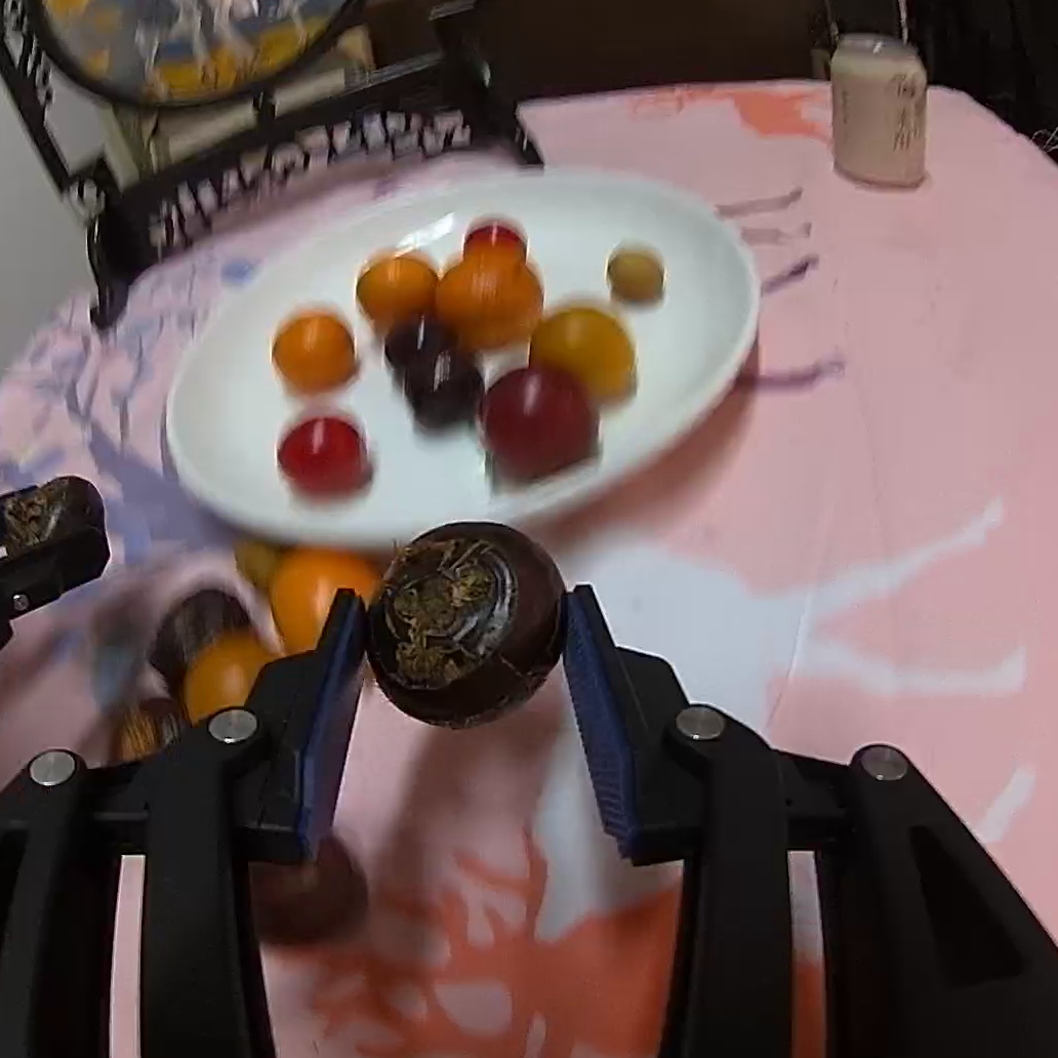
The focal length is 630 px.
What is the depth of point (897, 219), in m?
0.273
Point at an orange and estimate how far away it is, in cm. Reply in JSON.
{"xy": [310, 579], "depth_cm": 17.5}
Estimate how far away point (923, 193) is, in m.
0.289
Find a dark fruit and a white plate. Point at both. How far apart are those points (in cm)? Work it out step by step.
Dark fruit: at (469, 607), depth ~ 10.8 cm
White plate: at (230, 417), depth ~ 26.6 cm
Offset in the image plane ~ 11.3 cm
Depth offset = 26.6 - 10.8 = 15.8 cm
Distance = sqrt(offset in the image plane**2 + depth offset**2) = sqrt(11.3**2 + 15.8**2) = 19.4 cm
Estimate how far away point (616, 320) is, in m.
0.213
